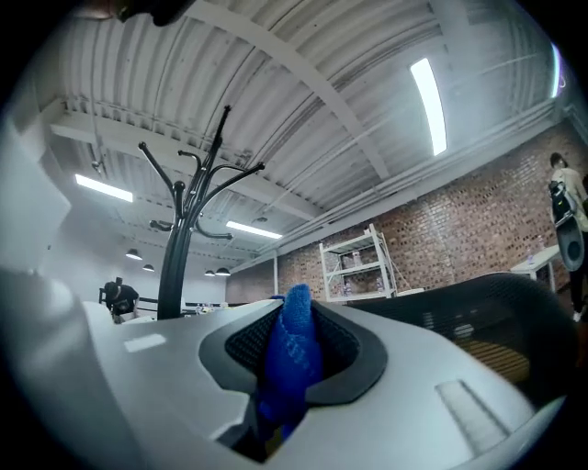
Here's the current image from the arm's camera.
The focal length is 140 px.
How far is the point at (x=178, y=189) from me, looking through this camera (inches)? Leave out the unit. 8.2
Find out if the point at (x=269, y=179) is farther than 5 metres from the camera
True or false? False.
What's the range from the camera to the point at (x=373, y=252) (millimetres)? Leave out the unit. 2308
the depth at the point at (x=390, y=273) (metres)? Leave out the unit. 1.998
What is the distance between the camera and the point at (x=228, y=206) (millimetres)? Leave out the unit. 2838
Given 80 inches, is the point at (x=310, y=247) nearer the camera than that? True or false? False.
